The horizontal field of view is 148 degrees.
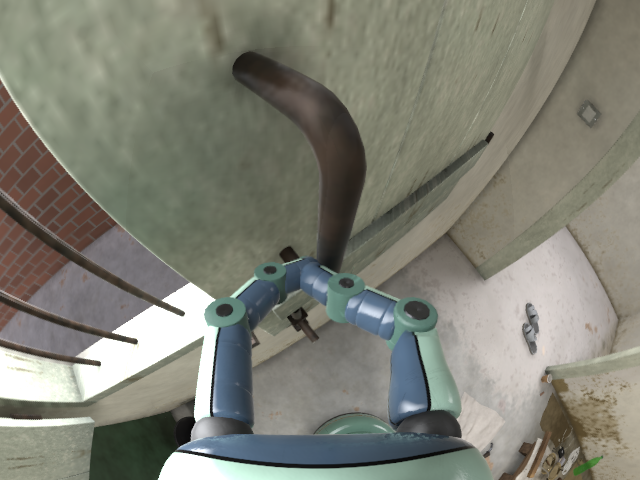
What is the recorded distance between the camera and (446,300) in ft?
4.55

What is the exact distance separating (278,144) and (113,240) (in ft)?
7.14

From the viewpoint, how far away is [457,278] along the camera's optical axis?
145.6 cm

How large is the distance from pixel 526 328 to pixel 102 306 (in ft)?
9.99

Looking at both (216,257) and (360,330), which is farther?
(360,330)

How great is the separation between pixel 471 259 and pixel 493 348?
25.00 inches

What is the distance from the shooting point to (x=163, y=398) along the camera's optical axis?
62.2 centimetres

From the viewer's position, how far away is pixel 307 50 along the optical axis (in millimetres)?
61

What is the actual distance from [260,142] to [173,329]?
39.9 centimetres

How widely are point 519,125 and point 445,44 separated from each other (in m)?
0.84

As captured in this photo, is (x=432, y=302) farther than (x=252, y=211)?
Yes

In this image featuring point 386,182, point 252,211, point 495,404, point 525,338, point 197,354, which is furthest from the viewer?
point 525,338

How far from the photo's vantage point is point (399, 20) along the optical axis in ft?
0.22

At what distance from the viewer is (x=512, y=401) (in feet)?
3.42

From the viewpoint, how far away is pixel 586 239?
1.50 meters

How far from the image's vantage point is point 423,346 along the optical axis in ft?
0.16

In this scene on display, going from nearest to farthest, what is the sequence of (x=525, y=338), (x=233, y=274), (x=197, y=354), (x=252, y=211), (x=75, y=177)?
(x=75, y=177) → (x=252, y=211) → (x=233, y=274) → (x=197, y=354) → (x=525, y=338)

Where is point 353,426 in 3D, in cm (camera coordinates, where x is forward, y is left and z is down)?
(92.1, -15.6, 87.1)

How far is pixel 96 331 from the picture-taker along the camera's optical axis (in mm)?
236

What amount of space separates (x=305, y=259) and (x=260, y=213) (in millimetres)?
40

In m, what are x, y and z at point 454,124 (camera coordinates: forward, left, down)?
(0.191, -0.126, -0.108)

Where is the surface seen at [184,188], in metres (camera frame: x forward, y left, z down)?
(0.072, 0.045, -0.017)

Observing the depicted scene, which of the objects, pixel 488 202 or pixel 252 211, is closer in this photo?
pixel 252 211
